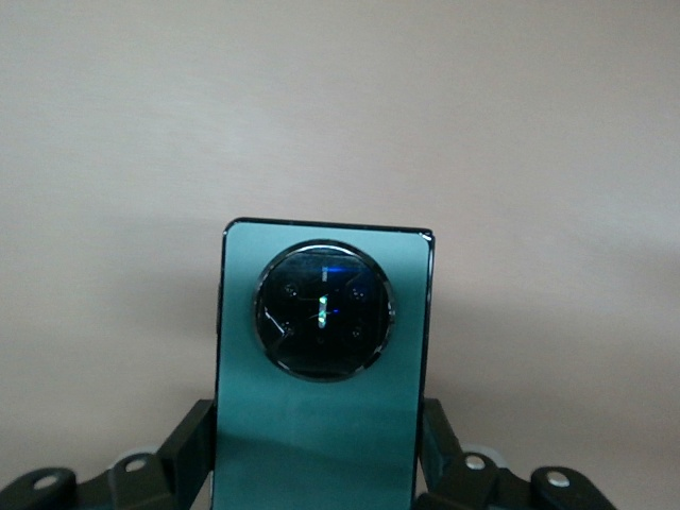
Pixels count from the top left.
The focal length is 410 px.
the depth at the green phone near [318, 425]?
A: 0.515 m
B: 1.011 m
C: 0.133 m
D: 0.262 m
C: 0.133 m
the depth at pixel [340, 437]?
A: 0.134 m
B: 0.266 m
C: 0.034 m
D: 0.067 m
A: 0.134 m
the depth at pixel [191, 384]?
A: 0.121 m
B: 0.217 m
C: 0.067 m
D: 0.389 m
B: 0.217 m
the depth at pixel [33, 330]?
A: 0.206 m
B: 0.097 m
A: 0.206 m
